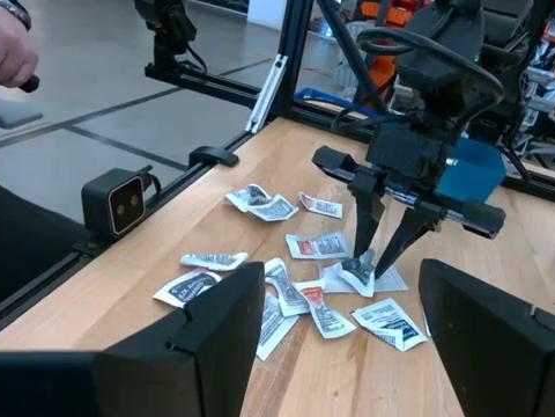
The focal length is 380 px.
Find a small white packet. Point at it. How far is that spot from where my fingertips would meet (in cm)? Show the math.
Where the fingertips would meet: pixel (343, 272), depth ≈ 10.9 cm
Small white packet: pixel (185, 287), depth ≈ 29.5 cm
Ahead = object depth - fingertip depth = 29.5 - 10.9 = 18.6 cm
Right of the fingertips ≈ -10.6 cm
Down from the fingertips ≈ 4.4 cm
Straight-line distance = √(ahead² + right² + down²) = √(18.6² + (-10.6)² + 4.4²) = 21.9 cm
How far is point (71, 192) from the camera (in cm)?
158.9
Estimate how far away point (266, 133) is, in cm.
61.4
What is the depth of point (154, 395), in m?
0.05
